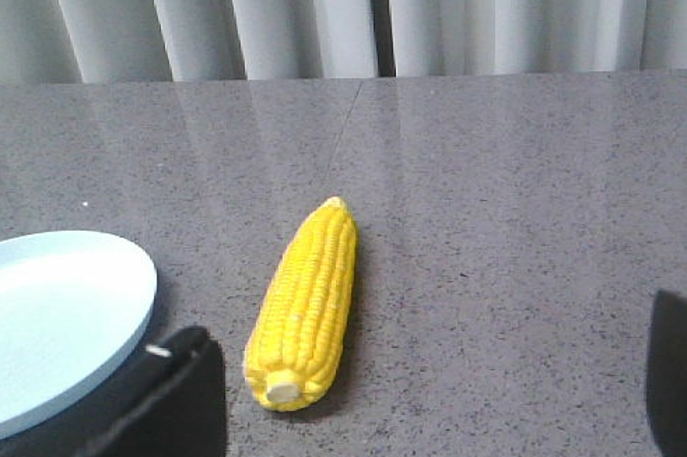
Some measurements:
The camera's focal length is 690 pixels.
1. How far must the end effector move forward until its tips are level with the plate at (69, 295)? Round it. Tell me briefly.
Around 0.31 meters forward.
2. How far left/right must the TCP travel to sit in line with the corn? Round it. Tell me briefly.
Probably 0.07 meters to the left.
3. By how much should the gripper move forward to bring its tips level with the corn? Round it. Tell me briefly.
Approximately 0.20 meters.
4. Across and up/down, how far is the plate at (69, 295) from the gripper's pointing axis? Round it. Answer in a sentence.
It's 0.24 meters to the left and 0.16 meters down in the gripper's frame.
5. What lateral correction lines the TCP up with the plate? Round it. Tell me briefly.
Best guess: 0.24 meters to the left.
